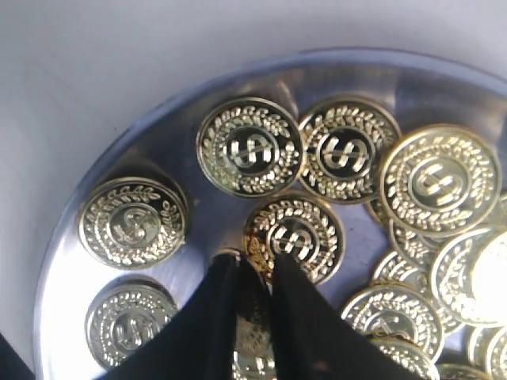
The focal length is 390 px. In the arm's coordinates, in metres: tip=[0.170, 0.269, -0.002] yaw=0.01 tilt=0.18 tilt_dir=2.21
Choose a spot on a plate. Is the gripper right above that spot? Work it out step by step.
Plate: at (151, 151)
Going straight down, the gripper lands at: (257, 283)
Error right in the picture: about -0.033 m
Error up in the picture: about 0.039 m
Picture right, in the arm's axes = (cos(yaw), sin(yaw)) = (cos(0.01), sin(0.01)) = (1.000, 0.010)
Picture up, in the arm's axes = (-sin(yaw), cos(yaw)) = (-0.010, 1.000)
Move = error right * picture right + error up * picture up = -0.033 * (1.000, 0.010) + 0.039 * (-0.010, 1.000) = (-0.033, 0.039) m
Target = tip + move = (0.170, 0.269) + (-0.033, 0.039) = (0.137, 0.308) m
Length of the move = sqrt((-0.033)^2 + 0.039^2) = 0.051 m
Lined up (within 0.02 m)? 0.051 >= 0.02, so no
